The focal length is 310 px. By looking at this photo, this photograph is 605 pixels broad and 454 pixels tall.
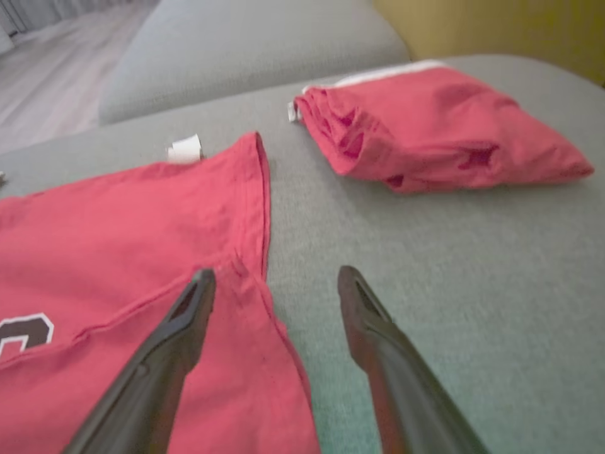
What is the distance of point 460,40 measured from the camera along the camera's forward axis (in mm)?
487

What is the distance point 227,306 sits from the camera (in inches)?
6.24

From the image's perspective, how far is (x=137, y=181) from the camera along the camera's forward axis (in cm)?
24.0

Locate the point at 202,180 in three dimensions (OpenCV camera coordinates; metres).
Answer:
(-0.076, -0.036, 0.234)

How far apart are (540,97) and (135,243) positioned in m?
0.373

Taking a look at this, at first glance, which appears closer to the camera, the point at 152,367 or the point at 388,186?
the point at 152,367

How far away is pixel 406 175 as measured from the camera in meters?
0.196

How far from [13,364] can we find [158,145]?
21.1 centimetres

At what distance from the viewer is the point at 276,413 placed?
0.129 m

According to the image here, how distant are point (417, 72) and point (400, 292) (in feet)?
0.721

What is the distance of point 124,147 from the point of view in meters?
0.299

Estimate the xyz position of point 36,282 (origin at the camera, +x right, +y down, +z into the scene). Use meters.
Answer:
(-0.173, 0.035, 0.181)

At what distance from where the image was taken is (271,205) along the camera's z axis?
0.715 feet

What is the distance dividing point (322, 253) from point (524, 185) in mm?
143

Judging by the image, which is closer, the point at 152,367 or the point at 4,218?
the point at 152,367

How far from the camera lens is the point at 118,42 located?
1970 mm

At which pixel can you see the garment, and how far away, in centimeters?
[88,251], 18.7 centimeters

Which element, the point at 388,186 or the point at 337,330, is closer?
the point at 337,330
